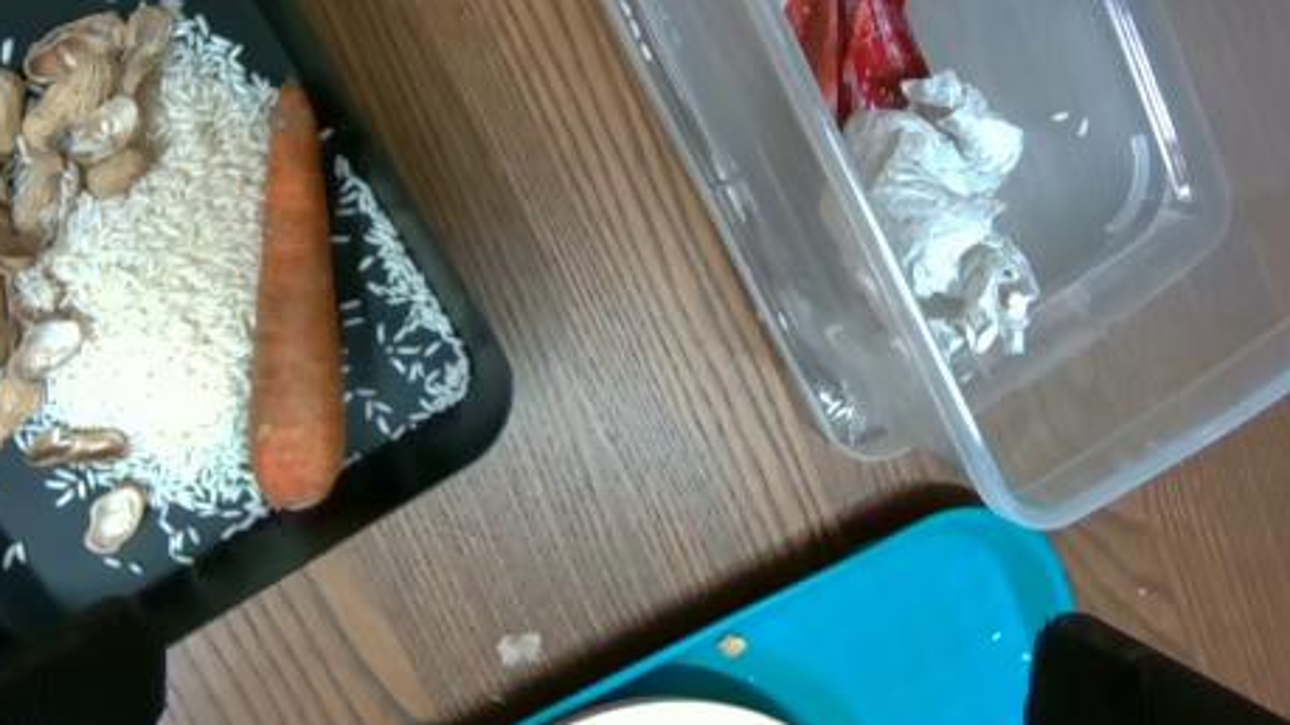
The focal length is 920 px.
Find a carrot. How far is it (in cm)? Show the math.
Position in the image: (299, 383)
Edge pixels: (297, 88), (297, 507)
Size in pixels = 507 - 88 = 419 px
Real size: about 12.4 cm
Depth = focal length * real size / size in pixels = 920 * 12.4 / 419 = 27.2 cm
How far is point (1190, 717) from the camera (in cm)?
7.1
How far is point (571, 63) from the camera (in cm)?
30.1
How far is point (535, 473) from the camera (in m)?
0.315
